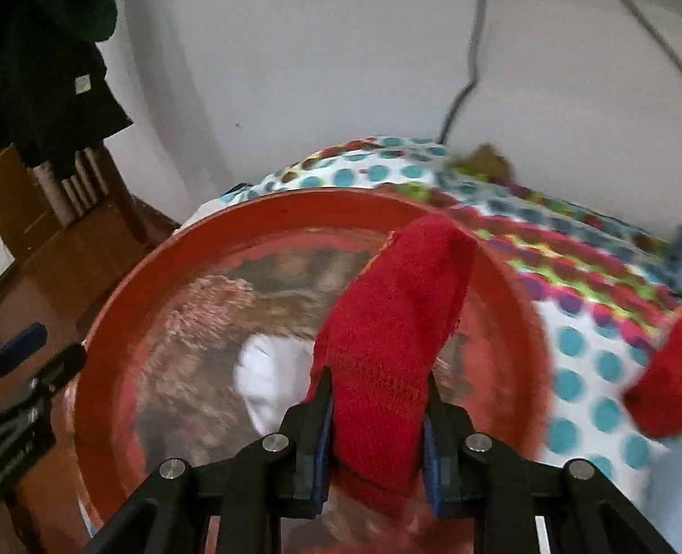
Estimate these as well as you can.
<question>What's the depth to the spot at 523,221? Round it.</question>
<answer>Close to 0.30 m.</answer>
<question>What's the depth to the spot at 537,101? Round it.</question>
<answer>Close to 0.27 m.</answer>
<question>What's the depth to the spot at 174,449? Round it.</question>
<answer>Close to 0.19 m.</answer>
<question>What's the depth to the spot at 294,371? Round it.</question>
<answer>Close to 0.18 m.</answer>
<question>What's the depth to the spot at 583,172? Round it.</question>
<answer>Close to 0.28 m.</answer>
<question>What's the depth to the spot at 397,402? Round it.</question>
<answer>Close to 0.09 m.</answer>
